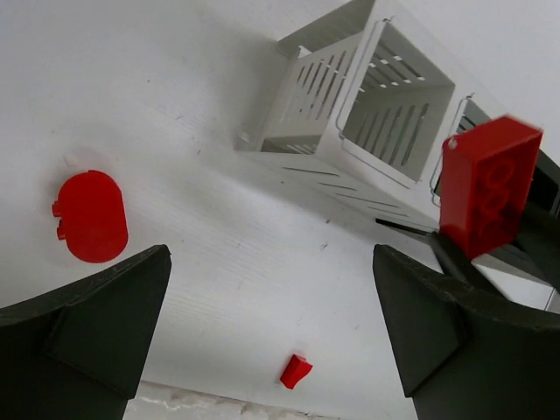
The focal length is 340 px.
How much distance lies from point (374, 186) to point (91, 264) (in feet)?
0.716

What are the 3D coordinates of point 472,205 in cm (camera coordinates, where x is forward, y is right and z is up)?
(15.0, 8.4, 0.4)

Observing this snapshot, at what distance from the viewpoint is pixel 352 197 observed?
0.302m

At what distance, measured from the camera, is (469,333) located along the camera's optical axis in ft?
0.239

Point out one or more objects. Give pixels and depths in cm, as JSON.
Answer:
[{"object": "empty end white bin", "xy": [367, 96], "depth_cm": 30.9}]

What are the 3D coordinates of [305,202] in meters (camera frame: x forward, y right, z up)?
(0.348, 0.024, 0.013)

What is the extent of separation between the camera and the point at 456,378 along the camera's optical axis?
0.079 m

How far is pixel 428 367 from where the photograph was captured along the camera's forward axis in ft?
0.309

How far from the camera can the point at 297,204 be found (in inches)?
13.52

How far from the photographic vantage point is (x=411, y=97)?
0.266 m

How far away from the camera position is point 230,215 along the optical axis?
0.311m

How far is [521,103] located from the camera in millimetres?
502

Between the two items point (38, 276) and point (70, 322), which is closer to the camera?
point (70, 322)

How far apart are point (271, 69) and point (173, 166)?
0.405 feet

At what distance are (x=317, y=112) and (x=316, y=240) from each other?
0.174m

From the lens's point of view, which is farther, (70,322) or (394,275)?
(394,275)

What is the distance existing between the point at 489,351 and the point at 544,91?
63.1 cm

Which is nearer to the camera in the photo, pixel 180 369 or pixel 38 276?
pixel 38 276
